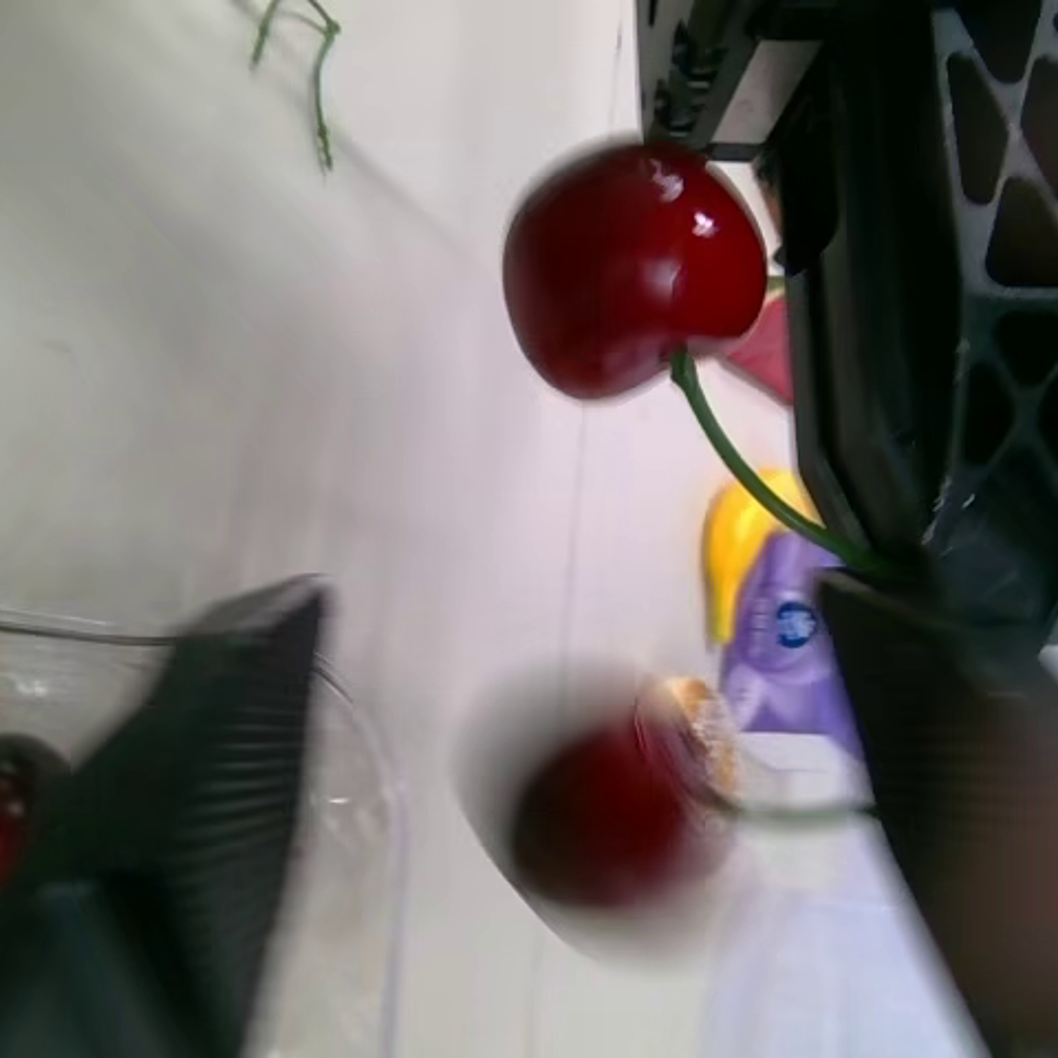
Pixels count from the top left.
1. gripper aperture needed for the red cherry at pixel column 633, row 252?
0.031 m
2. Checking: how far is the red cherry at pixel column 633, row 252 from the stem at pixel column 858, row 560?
0.044 m
